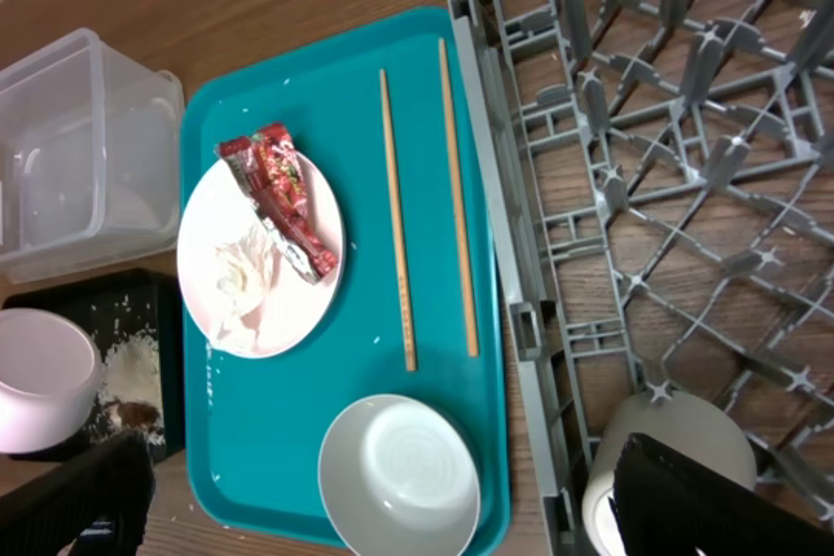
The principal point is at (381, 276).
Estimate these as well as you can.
(1) Report the 3D vector pointing from the gripper's fingertips to the red wrapper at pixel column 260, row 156. Axes: x forward, y left, z up. Units: inches.
Solution: (12.4, 3.9, 5.2)
